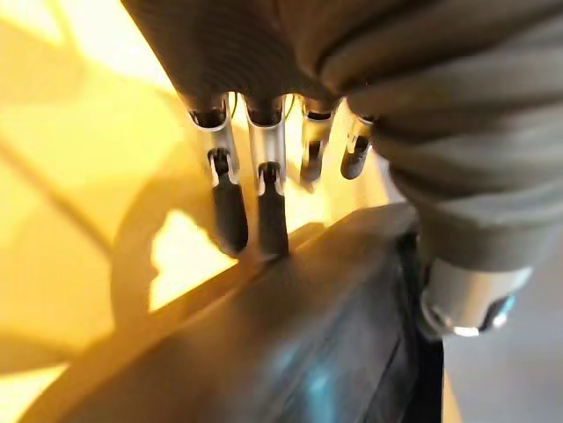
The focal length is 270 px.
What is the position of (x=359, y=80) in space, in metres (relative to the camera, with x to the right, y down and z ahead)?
(0.014, -0.027, 0.052)

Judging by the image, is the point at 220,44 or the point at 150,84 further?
the point at 150,84

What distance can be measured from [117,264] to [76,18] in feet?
0.257

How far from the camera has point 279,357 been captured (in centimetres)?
7.7

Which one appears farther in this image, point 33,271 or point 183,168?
point 183,168

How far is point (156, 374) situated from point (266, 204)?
7.7 centimetres

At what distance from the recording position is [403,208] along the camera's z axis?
0.160 meters

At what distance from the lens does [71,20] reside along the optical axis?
0.082m

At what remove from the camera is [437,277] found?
6.5 centimetres

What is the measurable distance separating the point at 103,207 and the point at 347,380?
100 millimetres

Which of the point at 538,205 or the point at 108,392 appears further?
the point at 108,392

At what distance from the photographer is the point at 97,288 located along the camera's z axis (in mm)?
78

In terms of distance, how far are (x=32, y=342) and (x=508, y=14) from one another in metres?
0.114

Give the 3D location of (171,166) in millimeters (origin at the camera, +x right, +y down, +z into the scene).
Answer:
(-45, -20, 103)

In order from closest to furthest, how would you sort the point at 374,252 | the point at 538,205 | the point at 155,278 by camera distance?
the point at 538,205 < the point at 155,278 < the point at 374,252

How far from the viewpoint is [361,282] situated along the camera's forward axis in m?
0.109

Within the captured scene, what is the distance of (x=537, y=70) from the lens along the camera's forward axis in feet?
0.121

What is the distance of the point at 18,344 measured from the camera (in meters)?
0.063

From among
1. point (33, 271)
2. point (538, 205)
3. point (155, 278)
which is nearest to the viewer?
point (538, 205)

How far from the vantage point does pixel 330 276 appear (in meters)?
0.112

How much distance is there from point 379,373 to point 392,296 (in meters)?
0.034

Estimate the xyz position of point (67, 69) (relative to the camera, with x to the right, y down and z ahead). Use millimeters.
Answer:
(-66, -45, 80)
